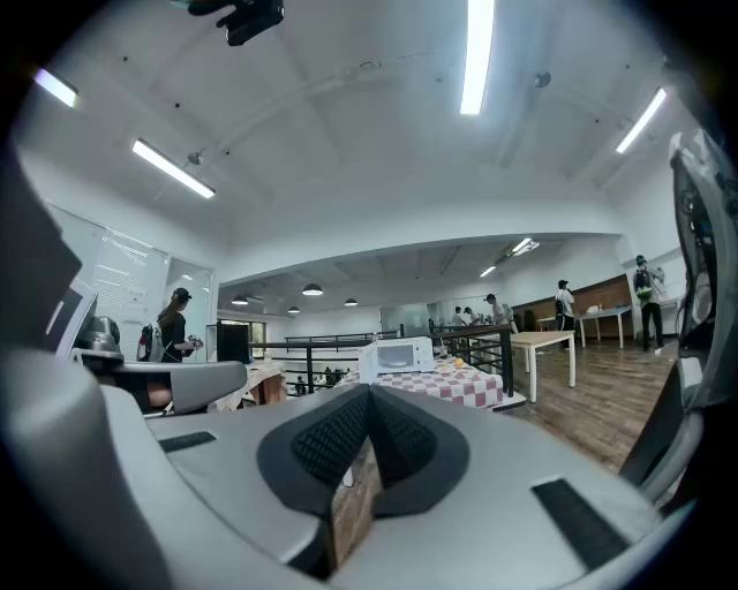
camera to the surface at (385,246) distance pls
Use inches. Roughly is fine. 87in
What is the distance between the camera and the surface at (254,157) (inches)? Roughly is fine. 70in
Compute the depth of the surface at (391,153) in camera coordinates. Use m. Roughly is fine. 2.04m
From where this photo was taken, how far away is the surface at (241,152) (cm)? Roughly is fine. 163cm
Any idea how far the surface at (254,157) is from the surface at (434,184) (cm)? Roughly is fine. 256cm
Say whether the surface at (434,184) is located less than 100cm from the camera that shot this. Nope
